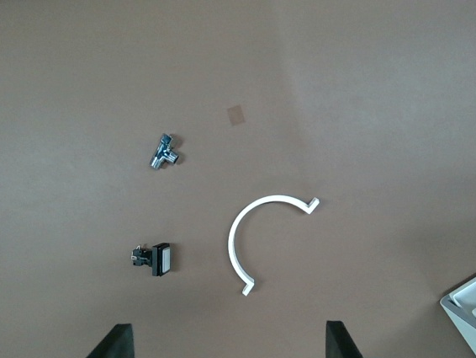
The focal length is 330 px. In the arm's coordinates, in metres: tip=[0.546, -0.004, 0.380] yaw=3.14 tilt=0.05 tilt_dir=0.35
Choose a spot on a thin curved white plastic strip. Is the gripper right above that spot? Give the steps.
Thin curved white plastic strip: at (308, 208)
Going straight down, the gripper lands at: (257, 218)
Error right in the image ≈ 0.082 m
Error up in the image ≈ 0.017 m
Image right, in the arm's axes = (cos(yaw), sin(yaw)) = (cos(3.14), sin(3.14)) = (-1.000, 0.002)
Image up, in the arm's axes = (-sin(yaw), cos(yaw)) = (-0.002, -1.000)
Move = error right · image right + error up · image up = 0.082 · (-1.000, 0.002) + 0.017 · (-0.002, -1.000) = (-0.082, -0.017) m
New position = tip + move = (0.546, -0.004) + (-0.082, -0.017) = (0.464, -0.021) m
Length of the move = √((-0.082)² + (-0.017)²) = 0.084 m
Lined up (within 0.02 m)? 0.084 ≥ 0.02, so no
